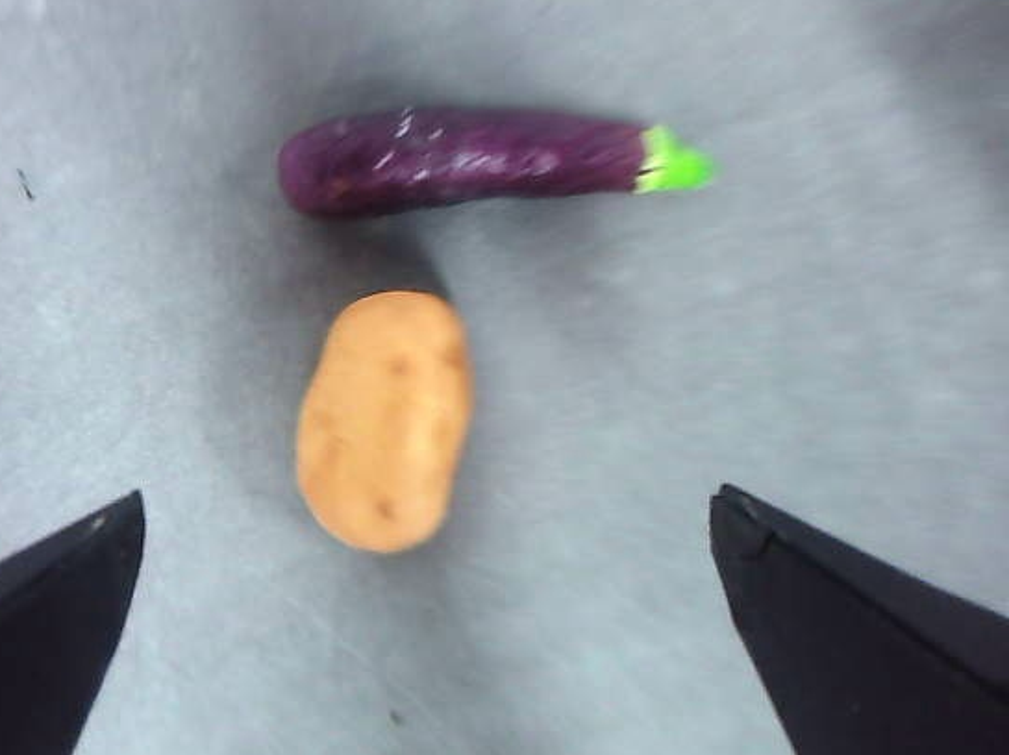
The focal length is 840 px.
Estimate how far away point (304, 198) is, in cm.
32.5
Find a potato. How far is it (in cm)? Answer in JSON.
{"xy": [384, 419], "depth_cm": 28.1}
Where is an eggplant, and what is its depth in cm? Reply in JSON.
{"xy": [473, 158], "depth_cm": 31.7}
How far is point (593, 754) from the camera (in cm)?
30.9
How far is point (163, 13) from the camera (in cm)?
37.0
